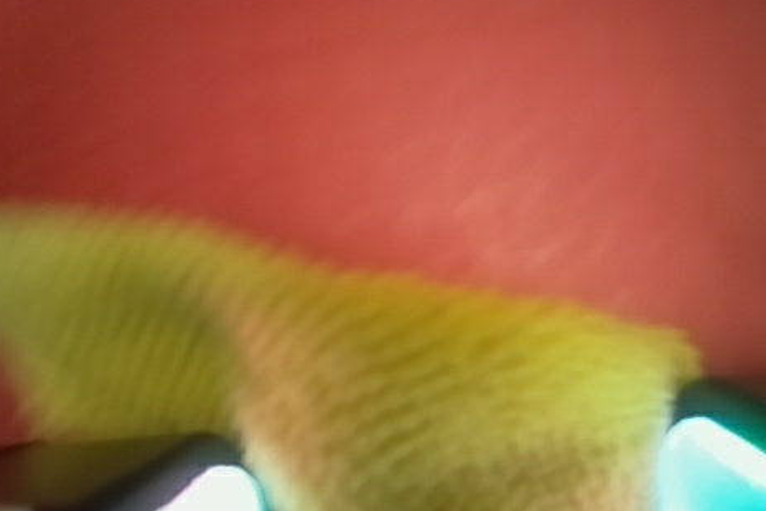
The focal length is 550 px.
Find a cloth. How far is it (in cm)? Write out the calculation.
Location: (442, 449)
Endpoints: (6, 368), (650, 509)
Size in the image = √((650 − 6)² + (509 − 368)²) = 659 px
Physical size ≈ 10.1 cm
Depth = focal length × physical size ÷ size in the image = 550 × 10.1 ÷ 659 = 8.4 cm
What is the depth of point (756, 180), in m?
0.090
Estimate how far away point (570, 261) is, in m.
0.089
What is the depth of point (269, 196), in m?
0.087
